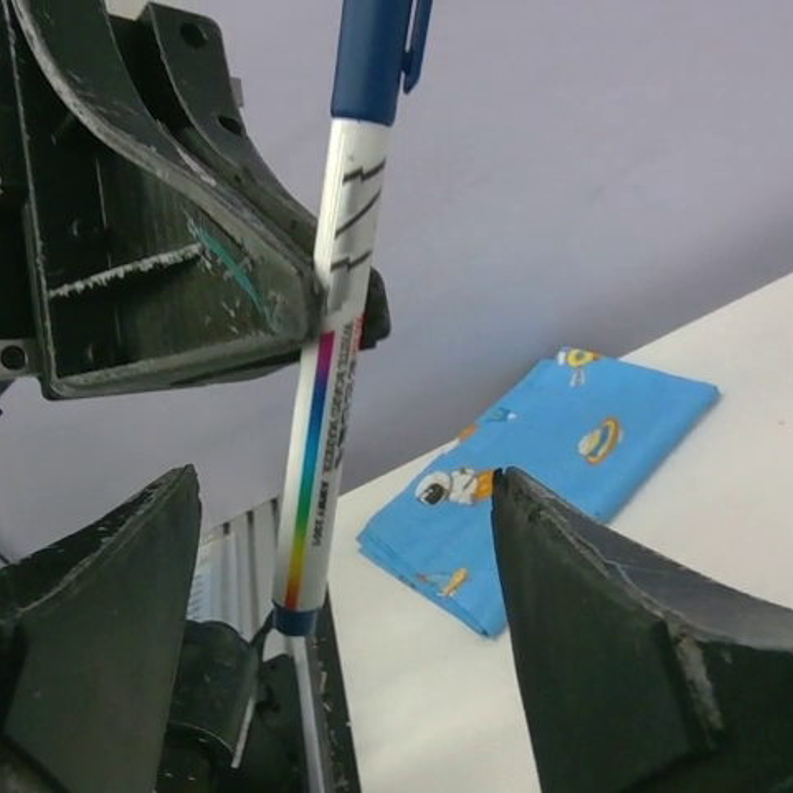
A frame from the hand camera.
**Question:** What is the remaining forward travel for the fingers to reach the marker? Measure in mm. No need to be exact. Format: JSON
**Answer:** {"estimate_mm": 31}

**Question:** How much left-right adjustment before the fingers are lined up with the marker? Measure in mm. No need to be exact. Format: JSON Use signs: + is right.
**Answer:** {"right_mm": 6}

